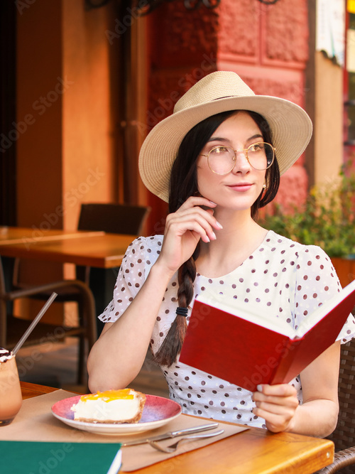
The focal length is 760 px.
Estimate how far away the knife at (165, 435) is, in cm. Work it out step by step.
Opposite edges: (121, 445), (218, 424)
Physical size across the view ≈ 16.8 cm
Size in the image = √((218 - 121)² + (445 - 424)²) = 99 px
Depth = focal length · physical size / size in the image = 760 · 16.8 / 99 = 129.0 cm
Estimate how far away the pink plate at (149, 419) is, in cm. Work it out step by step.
Opposite edges: (52, 413), (181, 411)
Physical size across the view ≈ 23.0 cm
Size in the image = √((181 - 52)² + (413 - 411)²) = 129 px
Depth = focal length · physical size / size in the image = 760 · 23.0 / 129 = 135.5 cm
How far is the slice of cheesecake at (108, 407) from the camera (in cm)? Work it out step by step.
Opposite edges: (70, 407), (144, 406)
Physical size across the view ≈ 12.8 cm
Size in the image = √((144 - 70)² + (407 - 406)²) = 74 px
Depth = focal length · physical size / size in the image = 760 · 12.8 / 74 = 131.5 cm
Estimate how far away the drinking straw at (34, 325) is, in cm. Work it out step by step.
Opposite edges: (56, 292), (11, 356)
Physical size across the view ≈ 16.2 cm
Size in the image = √((56 - 11)² + (356 - 292)²) = 78 px
Depth = focal length · physical size / size in the image = 760 · 16.2 / 78 = 157.8 cm
